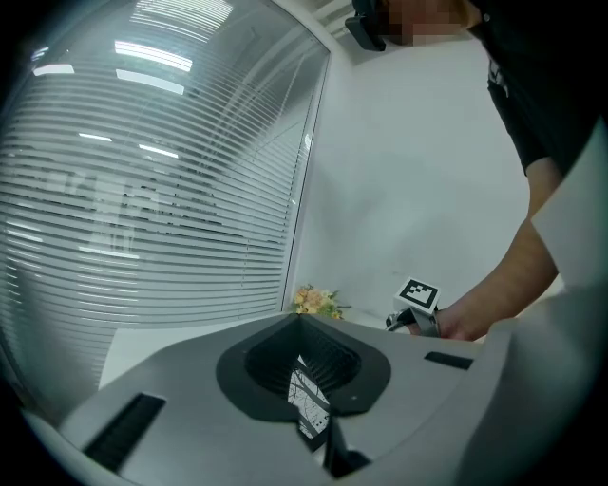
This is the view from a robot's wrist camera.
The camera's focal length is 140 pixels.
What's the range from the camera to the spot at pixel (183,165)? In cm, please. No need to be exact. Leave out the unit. 26
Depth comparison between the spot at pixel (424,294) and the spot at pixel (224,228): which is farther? spot at pixel (224,228)
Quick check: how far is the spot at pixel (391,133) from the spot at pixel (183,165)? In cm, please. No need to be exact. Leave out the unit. 78
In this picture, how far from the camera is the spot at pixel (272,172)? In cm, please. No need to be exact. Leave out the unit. 44
